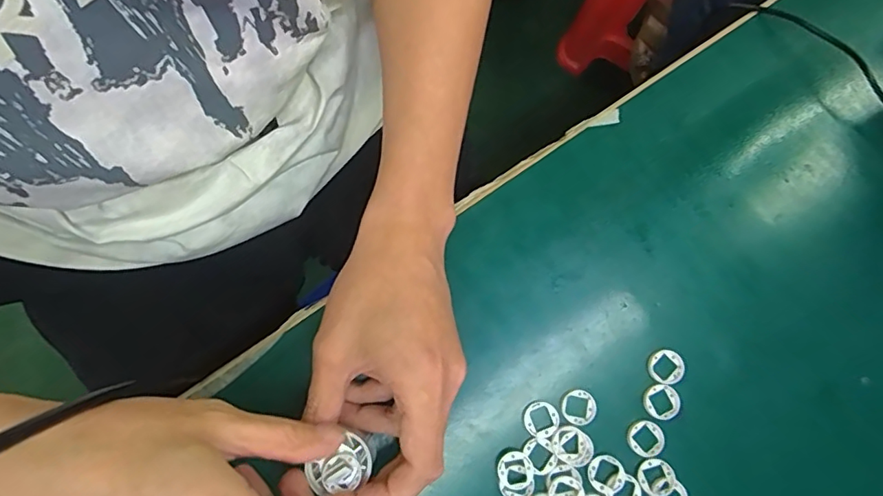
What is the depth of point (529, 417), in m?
0.333
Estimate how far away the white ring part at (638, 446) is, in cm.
33.5
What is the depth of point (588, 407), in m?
0.336
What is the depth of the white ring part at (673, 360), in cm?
34.5
